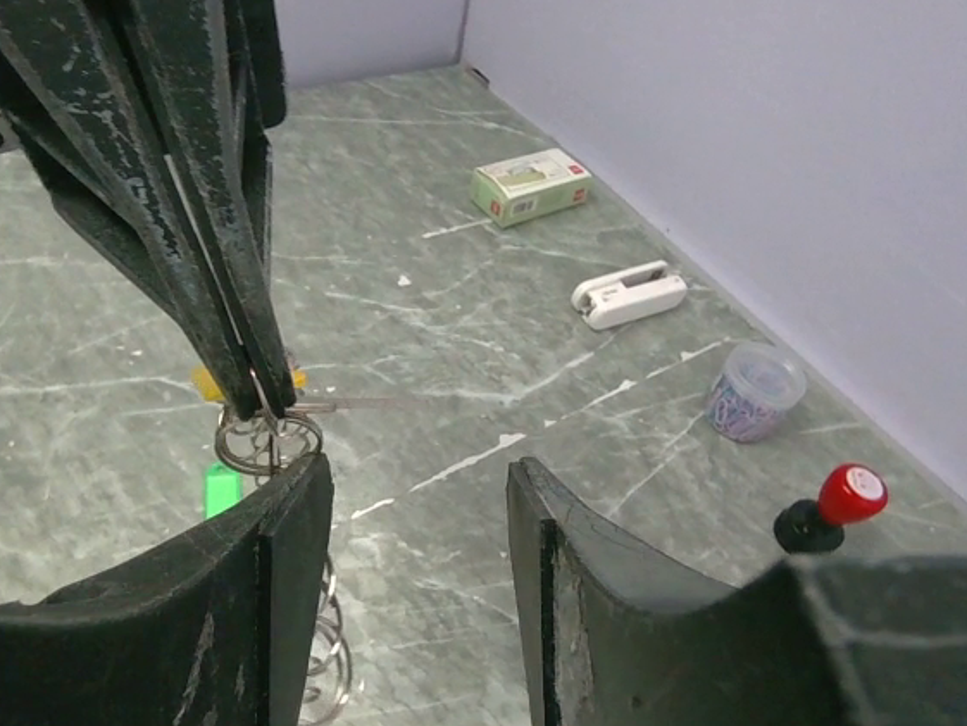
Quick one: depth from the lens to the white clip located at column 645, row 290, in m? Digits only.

0.587

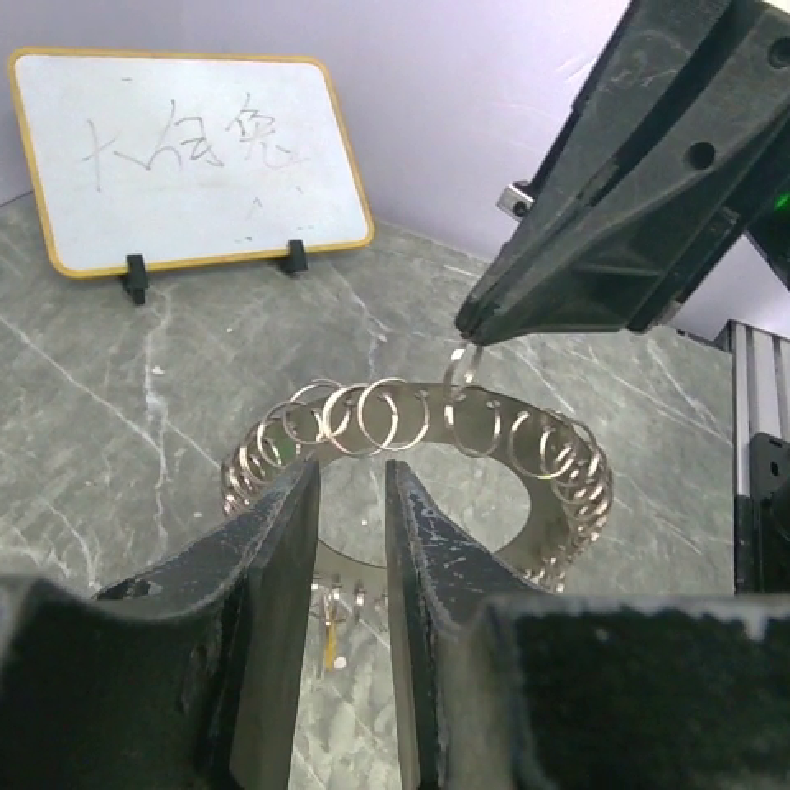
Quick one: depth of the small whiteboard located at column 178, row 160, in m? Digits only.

0.582

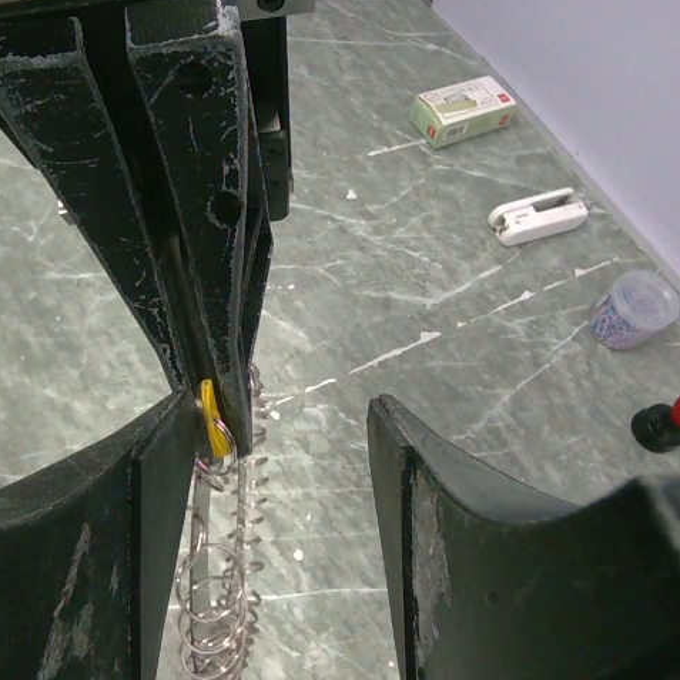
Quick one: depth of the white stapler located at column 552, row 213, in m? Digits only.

0.580

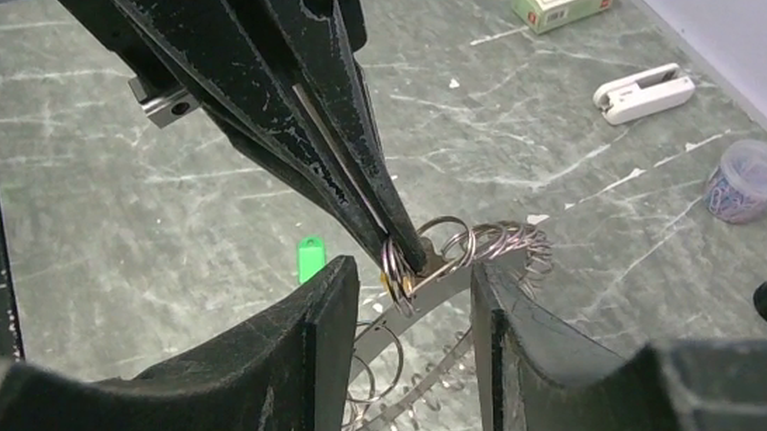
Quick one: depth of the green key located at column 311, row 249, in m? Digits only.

0.472

